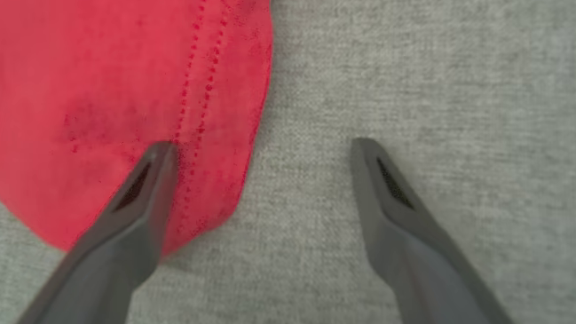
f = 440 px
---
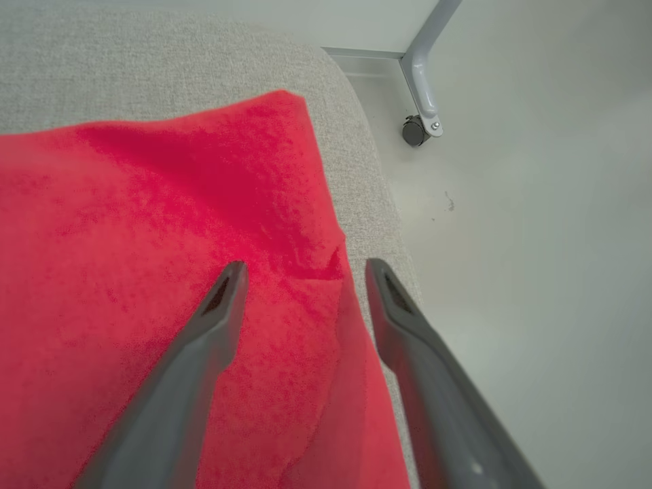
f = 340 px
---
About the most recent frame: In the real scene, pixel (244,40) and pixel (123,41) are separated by 8.5 centimetres, point to point.
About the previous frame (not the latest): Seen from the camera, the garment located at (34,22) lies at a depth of 11.1 centimetres.
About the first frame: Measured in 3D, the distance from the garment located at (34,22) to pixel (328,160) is 8.8 centimetres.
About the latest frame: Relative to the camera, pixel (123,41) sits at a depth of 19.4 centimetres.
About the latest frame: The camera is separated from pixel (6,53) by 16.0 centimetres.
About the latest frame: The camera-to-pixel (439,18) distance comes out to 68.3 centimetres.
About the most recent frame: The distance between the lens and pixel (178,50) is 20.9 centimetres.
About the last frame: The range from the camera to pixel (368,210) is 21.6 centimetres.
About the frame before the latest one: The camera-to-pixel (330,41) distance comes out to 10.5 centimetres.
